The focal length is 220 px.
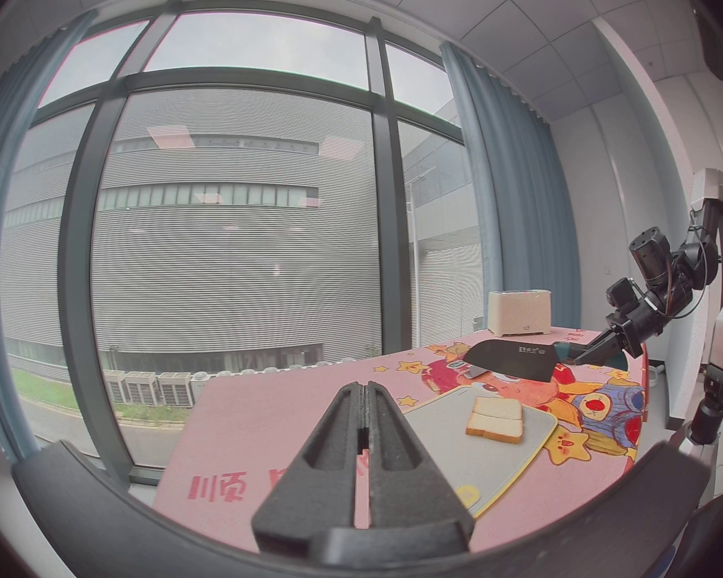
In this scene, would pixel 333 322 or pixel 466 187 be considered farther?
pixel 466 187

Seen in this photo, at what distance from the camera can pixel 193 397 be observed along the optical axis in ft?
2.52

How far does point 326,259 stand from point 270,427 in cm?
79.5

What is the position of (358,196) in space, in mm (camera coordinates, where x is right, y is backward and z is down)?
(-12, -1056, -472)

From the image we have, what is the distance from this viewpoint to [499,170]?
3.553 feet

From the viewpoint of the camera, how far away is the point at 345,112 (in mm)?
1003

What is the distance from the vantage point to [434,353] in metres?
0.63

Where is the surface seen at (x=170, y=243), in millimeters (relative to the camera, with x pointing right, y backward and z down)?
(-804, -717, -181)

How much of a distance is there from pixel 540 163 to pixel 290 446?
2606 mm

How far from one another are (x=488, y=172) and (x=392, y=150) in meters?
0.62

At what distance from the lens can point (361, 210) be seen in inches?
41.94

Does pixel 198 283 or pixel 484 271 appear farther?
pixel 484 271

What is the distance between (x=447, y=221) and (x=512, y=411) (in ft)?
3.98

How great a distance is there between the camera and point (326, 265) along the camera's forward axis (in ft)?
3.30

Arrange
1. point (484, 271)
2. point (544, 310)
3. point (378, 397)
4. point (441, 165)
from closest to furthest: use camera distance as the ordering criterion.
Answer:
point (378, 397), point (544, 310), point (484, 271), point (441, 165)

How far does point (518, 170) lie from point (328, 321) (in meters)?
1.72

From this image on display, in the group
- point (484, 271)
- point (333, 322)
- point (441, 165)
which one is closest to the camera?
point (333, 322)

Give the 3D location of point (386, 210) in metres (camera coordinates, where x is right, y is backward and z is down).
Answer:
(0.124, -1.028, -0.383)

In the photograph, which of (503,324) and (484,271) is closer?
(503,324)

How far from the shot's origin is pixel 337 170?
100.4 cm

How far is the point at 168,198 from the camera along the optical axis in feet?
2.27

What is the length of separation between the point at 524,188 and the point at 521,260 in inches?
28.07

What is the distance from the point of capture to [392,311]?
3.398 ft
